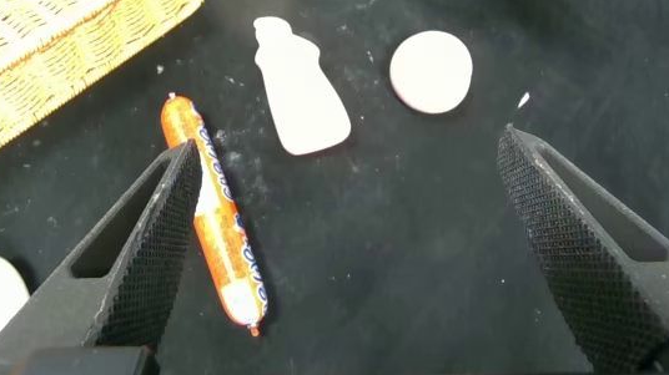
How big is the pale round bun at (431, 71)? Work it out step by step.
Physical span ≈ 6.7 cm
Opposite edges: (431, 31), (431, 112)
Span in the image = 112 - 31 = 81 px
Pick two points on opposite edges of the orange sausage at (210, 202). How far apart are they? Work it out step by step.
Physical span ≈ 17.6 cm
Opposite edges: (172, 93), (257, 334)
Span in the image = sqrt((257 - 172)^2 + (334 - 93)^2) = 256 px
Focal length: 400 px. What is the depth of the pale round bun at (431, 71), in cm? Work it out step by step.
Distance from the camera = focal length * physical span / span in the image = 400 * 6.7 / 81 = 33.1 cm
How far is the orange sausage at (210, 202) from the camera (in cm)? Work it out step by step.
Distance from the camera = focal length * physical span / span in the image = 400 * 17.6 / 256 = 27.5 cm
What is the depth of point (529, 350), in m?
0.288
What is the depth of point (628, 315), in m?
0.073
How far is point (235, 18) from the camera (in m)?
0.349
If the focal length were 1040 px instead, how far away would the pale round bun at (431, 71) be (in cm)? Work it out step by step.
Distance from the camera = focal length * physical span / span in the image = 1040 * 6.7 / 81 = 86.0 cm
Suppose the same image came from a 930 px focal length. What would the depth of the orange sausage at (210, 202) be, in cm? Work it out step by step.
Distance from the camera = focal length * physical span / span in the image = 930 * 17.6 / 256 = 63.9 cm
